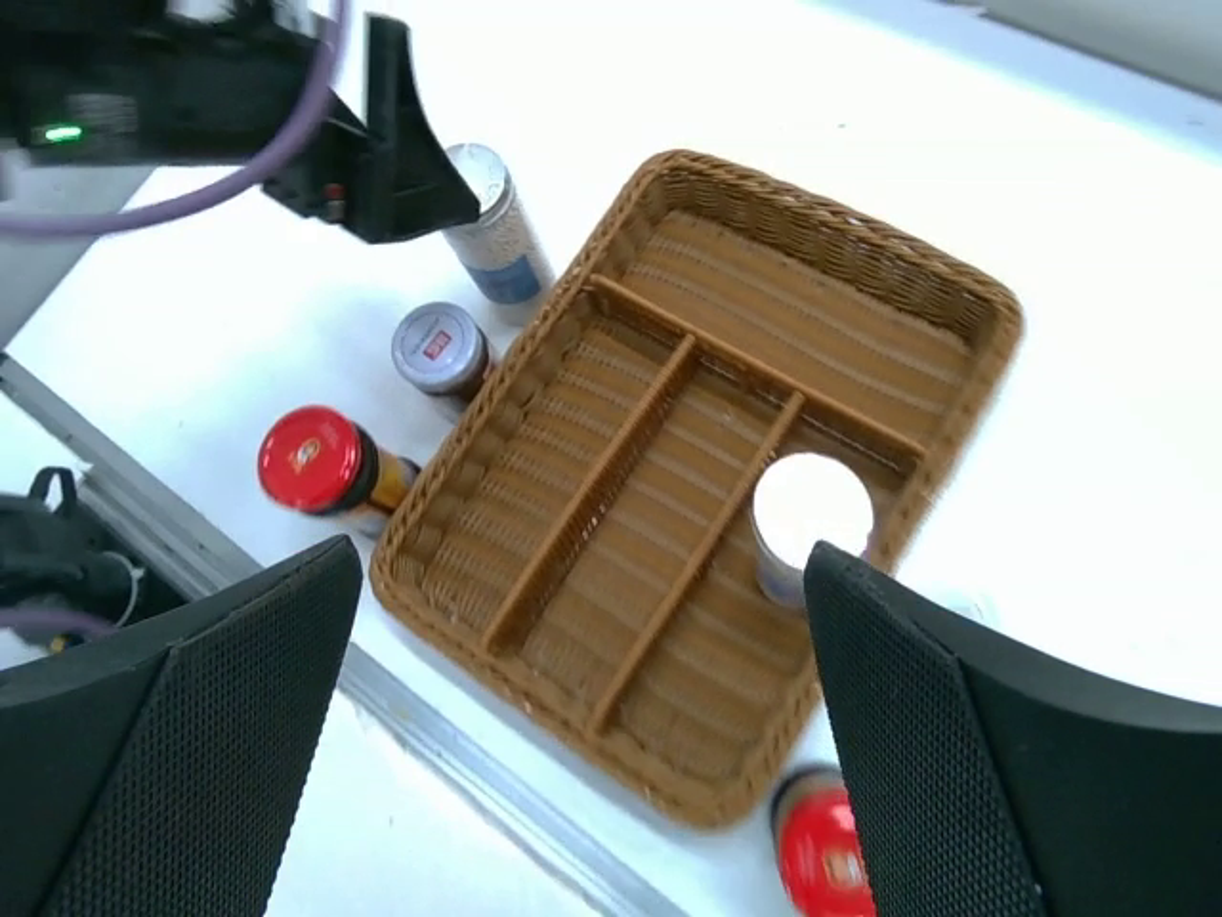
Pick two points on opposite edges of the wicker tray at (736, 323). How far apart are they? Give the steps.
True size ≈ 39.9 cm
Edges: (542, 722), (834, 205)
Size in the image = √((834 − 542)² + (722 − 205)²) = 594 px
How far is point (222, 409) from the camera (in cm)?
63.2
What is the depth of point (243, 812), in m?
0.104
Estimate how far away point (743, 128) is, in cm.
61.8
